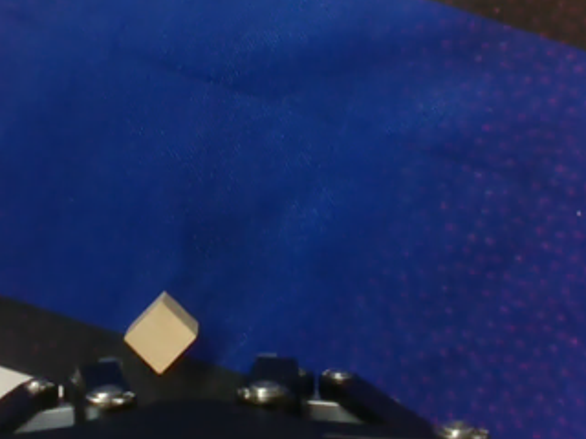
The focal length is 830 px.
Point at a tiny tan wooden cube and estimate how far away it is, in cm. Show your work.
Location: (162, 333)
Opposite edges: (141, 355), (184, 310)
Size in pixels = √((184 − 141)² + (355 − 310)²) = 62 px
True size ≈ 2.2 cm
Distance = focal length × true size / size in pixels = 830 × 2.2 / 62 = 29.5 cm
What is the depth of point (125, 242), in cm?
32.0
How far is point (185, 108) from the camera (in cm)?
31.9
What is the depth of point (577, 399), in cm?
31.8
